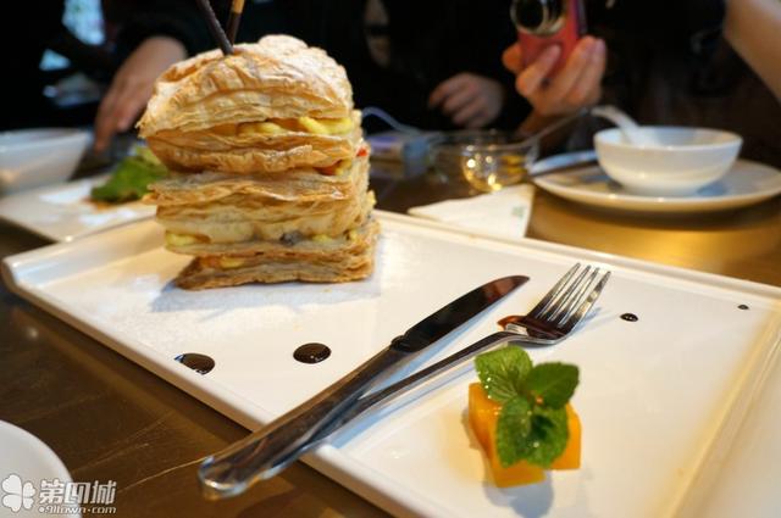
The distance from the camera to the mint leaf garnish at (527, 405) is 285mm.
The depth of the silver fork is 362mm.
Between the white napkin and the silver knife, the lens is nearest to the silver knife.
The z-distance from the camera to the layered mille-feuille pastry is 420mm.
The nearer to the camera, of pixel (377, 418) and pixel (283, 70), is pixel (377, 418).
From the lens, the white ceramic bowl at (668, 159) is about 525mm away.
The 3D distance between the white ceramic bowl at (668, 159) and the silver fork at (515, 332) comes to 225mm.
